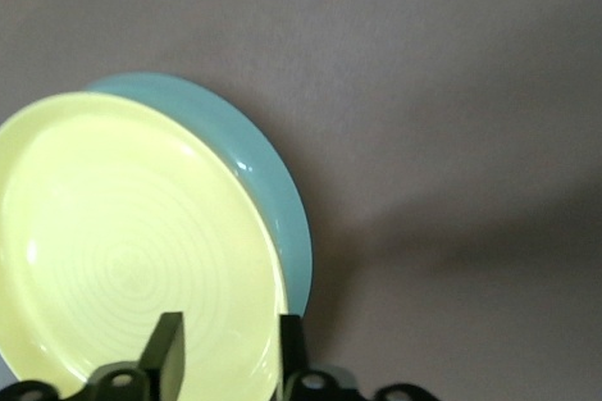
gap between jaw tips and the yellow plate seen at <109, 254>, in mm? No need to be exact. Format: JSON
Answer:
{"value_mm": 117}
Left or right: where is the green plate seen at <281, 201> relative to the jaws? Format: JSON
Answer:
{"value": "right"}
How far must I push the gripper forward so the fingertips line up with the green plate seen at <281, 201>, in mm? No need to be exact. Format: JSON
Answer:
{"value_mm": 67}
